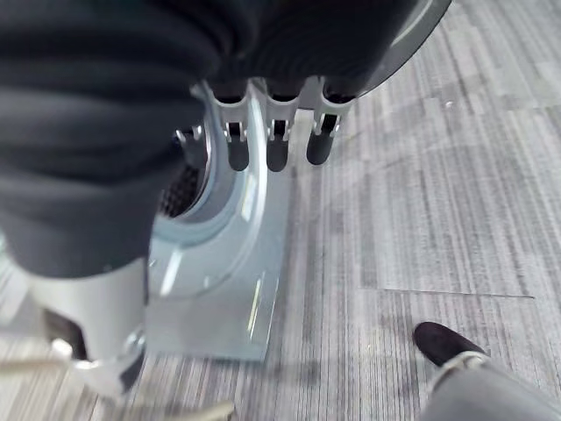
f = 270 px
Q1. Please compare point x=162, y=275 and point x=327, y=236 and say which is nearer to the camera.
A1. point x=162, y=275

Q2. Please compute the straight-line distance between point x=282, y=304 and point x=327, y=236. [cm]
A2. 17.6 centimetres

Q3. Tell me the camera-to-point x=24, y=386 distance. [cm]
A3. 66.7 centimetres

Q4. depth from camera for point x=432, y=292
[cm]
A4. 50.3 centimetres

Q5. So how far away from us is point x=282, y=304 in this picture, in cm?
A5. 57.0 centimetres

